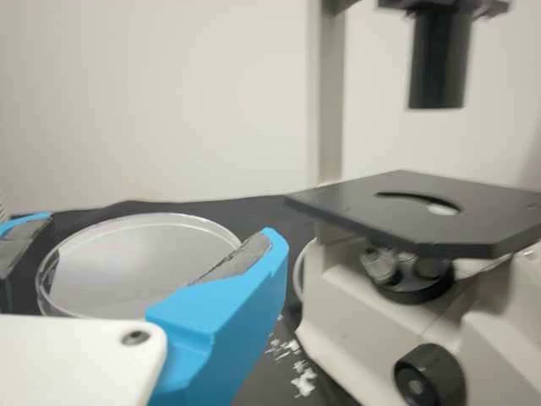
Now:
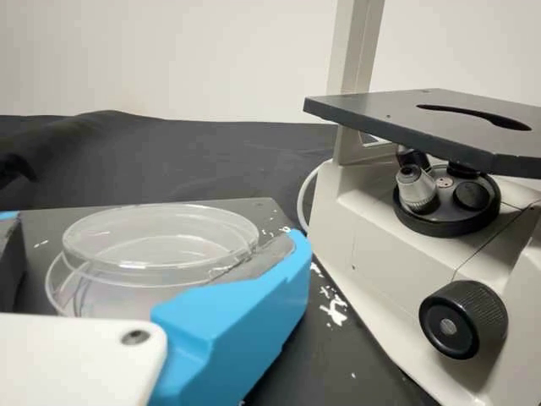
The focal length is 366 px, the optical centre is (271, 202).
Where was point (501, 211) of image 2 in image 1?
[456, 277]
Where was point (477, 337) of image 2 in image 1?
[437, 397]
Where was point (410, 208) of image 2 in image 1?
[378, 281]
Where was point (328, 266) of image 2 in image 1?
[323, 336]
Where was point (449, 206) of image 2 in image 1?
[411, 278]
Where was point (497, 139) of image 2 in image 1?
[425, 227]
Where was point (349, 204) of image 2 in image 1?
[332, 279]
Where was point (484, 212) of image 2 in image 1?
[441, 281]
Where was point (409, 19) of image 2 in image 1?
[387, 97]
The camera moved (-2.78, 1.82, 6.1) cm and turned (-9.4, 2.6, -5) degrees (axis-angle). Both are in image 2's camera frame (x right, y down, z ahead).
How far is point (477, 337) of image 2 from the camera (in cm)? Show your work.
Match in image 1: (437, 397)
Lens distortion: small
Corrected for the turn = (437, 397) rotated by (9.4, -2.6, 5) degrees = (393, 334)
Shift in x = 393 - 477 = -84 px
Pixels from centre = 393 - 271 = 122 px
Depth = (focal length * move right - pixels from centre * move ahead) / shift = (366 * (-2.78) - 122 * 6.1) / (-84) = (-1017.48 - 744.2) / (-84) = -1761.68 / (-84) = 21.0 cm
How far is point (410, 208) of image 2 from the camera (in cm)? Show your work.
Match in image 1: (378, 281)
Lens distortion: small
Corrected for the turn = (378, 281) rotated by (9.4, -2.6, 5) degrees = (354, 227)
Shift in x = 354 - 410 = -56 px
Pixels from centre = 354 - 271 = 83 px
Depth = (focal length * move right - pixels from centre * move ahead) / shift = (366 * (-2.78) - 83 * 6.1) / (-56) = (-1017.48 - 506.3) / (-56) = -1523.78 / (-56) = 27.2 cm
